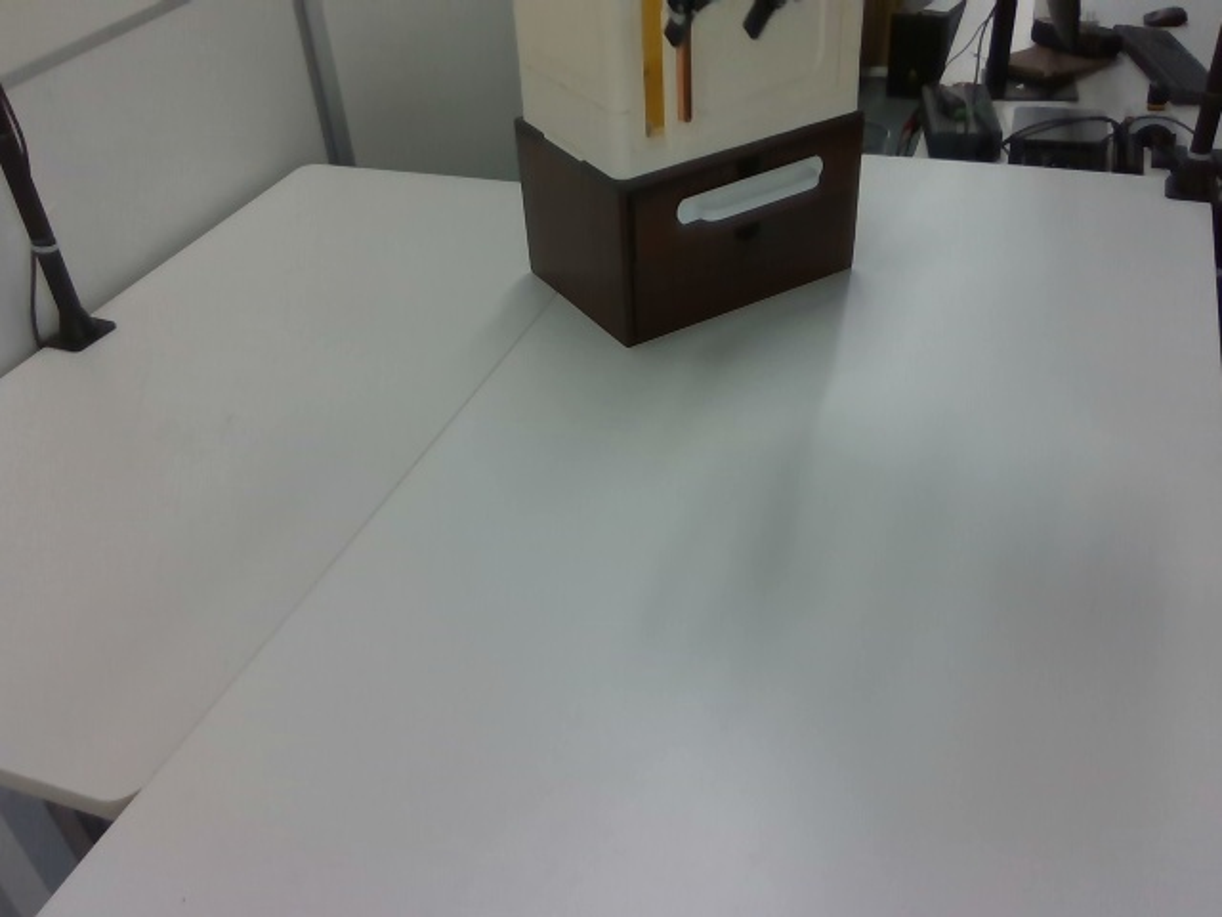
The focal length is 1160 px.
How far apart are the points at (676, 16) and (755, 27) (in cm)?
10.1
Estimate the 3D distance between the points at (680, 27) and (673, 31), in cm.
0.8
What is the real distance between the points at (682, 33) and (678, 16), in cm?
1.8
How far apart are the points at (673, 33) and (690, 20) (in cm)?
2.1
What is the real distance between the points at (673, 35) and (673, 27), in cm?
0.8
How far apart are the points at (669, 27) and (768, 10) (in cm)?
10.0
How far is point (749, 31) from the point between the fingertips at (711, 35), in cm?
4.3
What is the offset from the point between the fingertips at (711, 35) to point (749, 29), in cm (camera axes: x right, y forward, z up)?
3.8, 1.8, 1.2
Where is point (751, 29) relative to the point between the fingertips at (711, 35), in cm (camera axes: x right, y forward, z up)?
3.9, 1.6, 1.1
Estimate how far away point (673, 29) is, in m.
1.04
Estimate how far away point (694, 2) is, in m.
1.01
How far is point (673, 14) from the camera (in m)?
1.03
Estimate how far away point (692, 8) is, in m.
1.01
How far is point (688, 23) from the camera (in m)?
1.03
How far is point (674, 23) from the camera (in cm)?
103.5
